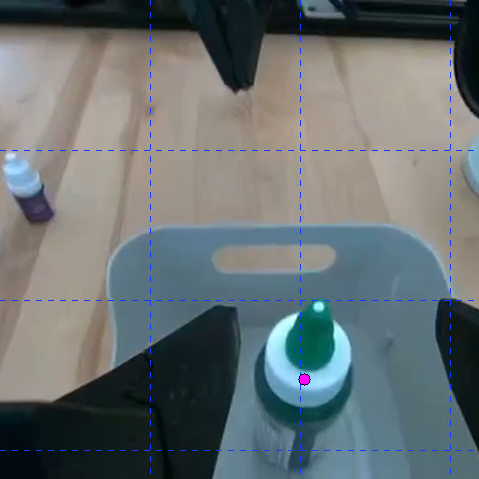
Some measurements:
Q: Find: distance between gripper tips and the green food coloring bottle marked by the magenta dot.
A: My estimate: 1.2 inches.
